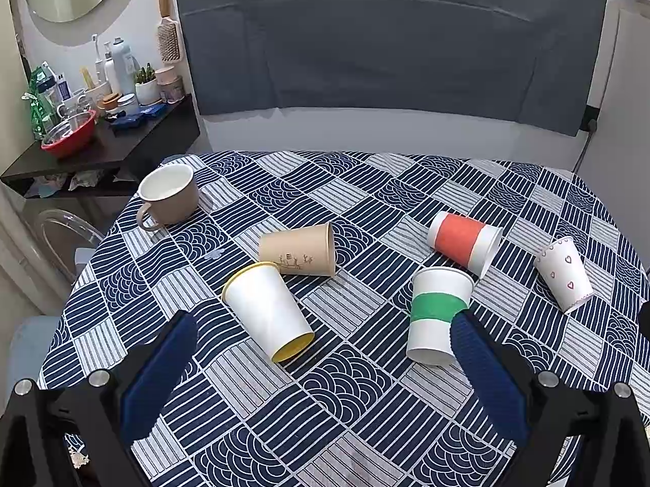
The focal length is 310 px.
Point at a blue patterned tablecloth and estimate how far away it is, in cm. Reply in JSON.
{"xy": [354, 402], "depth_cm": 27.8}
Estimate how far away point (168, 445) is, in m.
0.233
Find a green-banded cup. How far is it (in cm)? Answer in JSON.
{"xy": [437, 313], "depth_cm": 28.6}
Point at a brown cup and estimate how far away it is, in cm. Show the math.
Position in the image: (299, 250)
Endpoints: (293, 229), (298, 275)
Apparent size = √((298 - 293)² + (275 - 229)²) = 46 px
True size ≈ 5.4 cm
Distance = focal length × true size / apparent size = 310 × 5.4 / 46 = 36.4 cm
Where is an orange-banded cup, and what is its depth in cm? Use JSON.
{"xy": [465, 241], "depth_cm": 36.4}
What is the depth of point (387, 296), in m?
0.373
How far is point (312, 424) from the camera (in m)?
0.259
